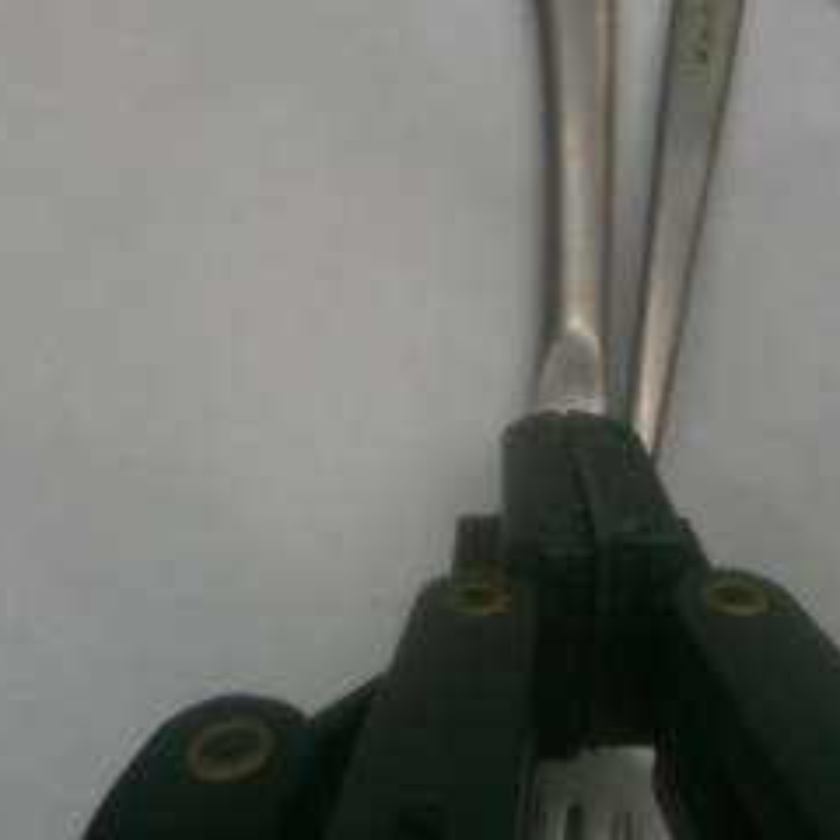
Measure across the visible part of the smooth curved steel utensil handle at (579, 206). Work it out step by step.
Real span ≈ 1.0 cm
Endpoints: (552, 206), (612, 206)
Span in pixels = 612 - 552 = 60 px
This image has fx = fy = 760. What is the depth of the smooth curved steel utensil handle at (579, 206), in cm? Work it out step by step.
Depth = focal length * real span / span in pixels = 760 * 1.0 / 60 = 12.7 cm
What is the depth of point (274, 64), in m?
0.139
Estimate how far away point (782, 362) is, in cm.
12.4
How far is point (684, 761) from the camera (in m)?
0.070
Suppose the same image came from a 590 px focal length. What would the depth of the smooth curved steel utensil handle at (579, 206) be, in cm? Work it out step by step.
Depth = focal length * real span / span in pixels = 590 * 1.0 / 60 = 9.8 cm
